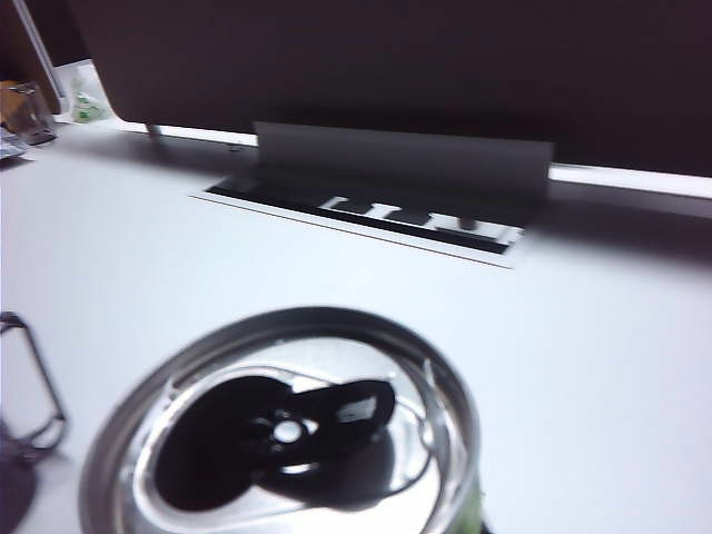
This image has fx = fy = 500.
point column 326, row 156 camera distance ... 0.556 m
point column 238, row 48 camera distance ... 0.595 m
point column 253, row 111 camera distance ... 0.639 m
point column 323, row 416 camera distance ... 0.265 m
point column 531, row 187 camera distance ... 0.430 m
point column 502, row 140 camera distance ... 0.428 m
